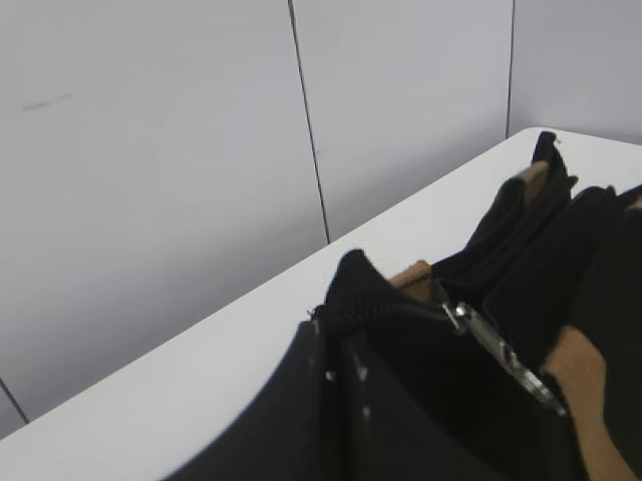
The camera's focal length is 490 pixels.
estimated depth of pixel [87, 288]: 50.4 cm
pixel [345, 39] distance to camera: 60.3 cm
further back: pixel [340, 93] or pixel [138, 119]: pixel [340, 93]
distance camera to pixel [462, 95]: 77.8 cm
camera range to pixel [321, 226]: 68.4 cm
